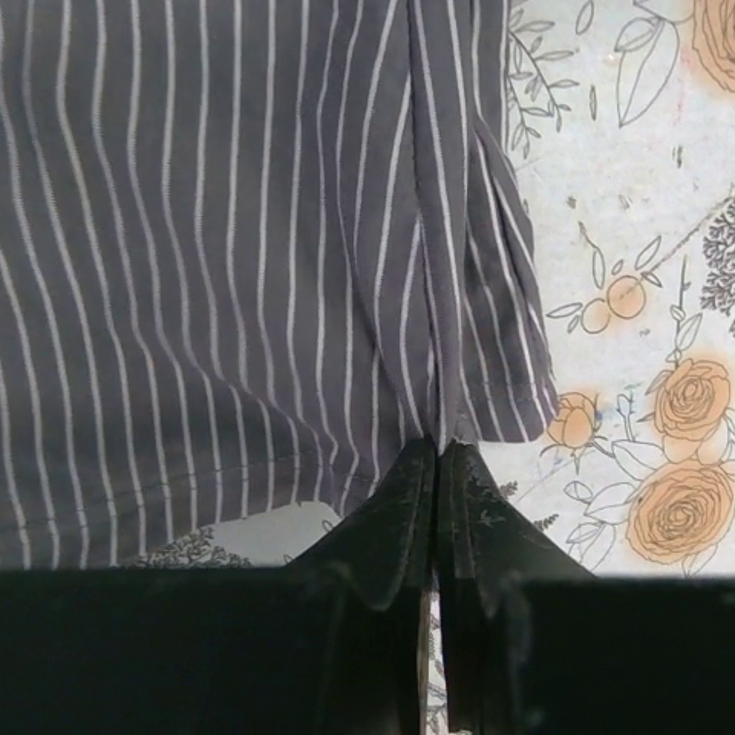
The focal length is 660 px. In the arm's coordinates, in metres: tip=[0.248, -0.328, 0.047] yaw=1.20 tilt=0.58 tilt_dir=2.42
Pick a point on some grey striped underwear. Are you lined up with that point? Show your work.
Grey striped underwear: at (172, 276)
Going straight down, the gripper lands at: (425, 410)
Error right in the picture ≈ -0.059 m
Error up in the picture ≈ 0.037 m
Picture right, in the arm's axes = (cos(yaw), sin(yaw)) = (cos(1.20), sin(1.20)) = (0.362, 0.932)
Picture up, in the arm's axes = (-sin(yaw), cos(yaw)) = (-0.932, 0.362)
Move = error right * picture right + error up * picture up = -0.059 * (0.362, 0.932) + 0.037 * (-0.932, 0.362) = (-0.056, -0.042) m
New position = tip + move = (0.248, -0.328) + (-0.056, -0.042) = (0.192, -0.370) m
Distance to move = sqrt((-0.056)^2 + (-0.042)^2) = 0.070 m
Lined up (within 0.02 m)? 0.070 >= 0.02, so no
